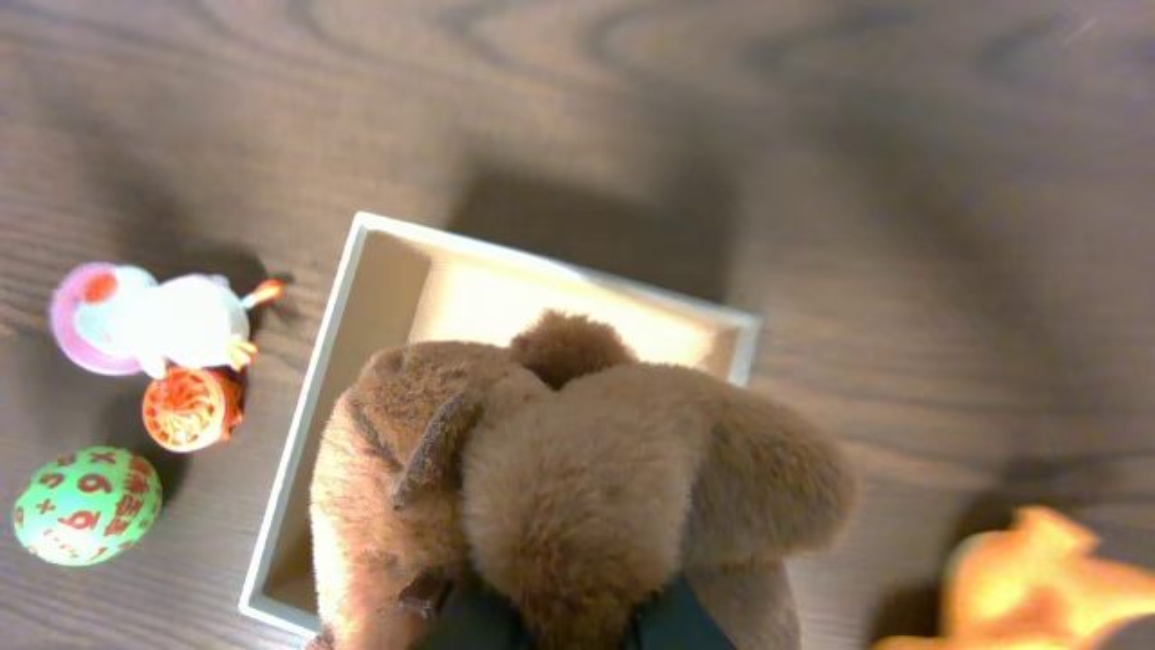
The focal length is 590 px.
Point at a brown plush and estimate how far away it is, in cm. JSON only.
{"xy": [547, 466], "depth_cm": 7.6}
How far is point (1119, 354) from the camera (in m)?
0.330
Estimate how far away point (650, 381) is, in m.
0.089
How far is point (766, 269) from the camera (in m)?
0.351
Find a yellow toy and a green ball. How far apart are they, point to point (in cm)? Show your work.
Yellow toy: at (1040, 596), depth ≈ 26.6 cm
Green ball: at (85, 511), depth ≈ 31.2 cm
Difference in the image plane ≈ 47.7 cm
Depth difference = 31.2 - 26.6 = 4.6 cm
Distance = sqrt(difference in the image plane^2 + depth difference^2) = sqrt(47.7^2 + 4.6^2) = 47.9 cm
